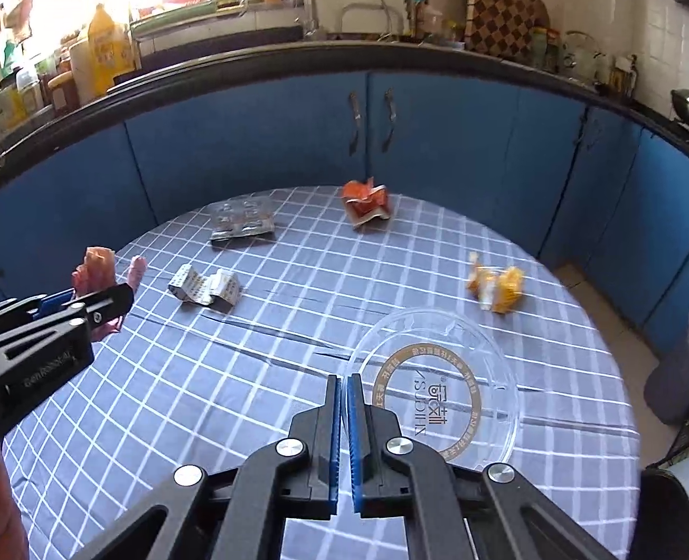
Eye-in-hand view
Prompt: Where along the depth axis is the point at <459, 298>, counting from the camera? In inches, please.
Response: The point at <459, 298> sits about 10.8 inches away.

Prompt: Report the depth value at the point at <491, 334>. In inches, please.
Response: About 9.6 inches from the camera.

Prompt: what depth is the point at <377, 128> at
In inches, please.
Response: Somewhere near 20.1 inches.

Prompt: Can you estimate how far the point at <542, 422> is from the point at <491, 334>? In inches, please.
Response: Around 3.4 inches.

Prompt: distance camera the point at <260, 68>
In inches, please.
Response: 14.8 inches or so.

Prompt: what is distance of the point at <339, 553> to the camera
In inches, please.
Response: Its depth is about 5.3 inches.

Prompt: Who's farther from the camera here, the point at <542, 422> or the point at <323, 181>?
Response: The point at <323, 181>, I'd say.

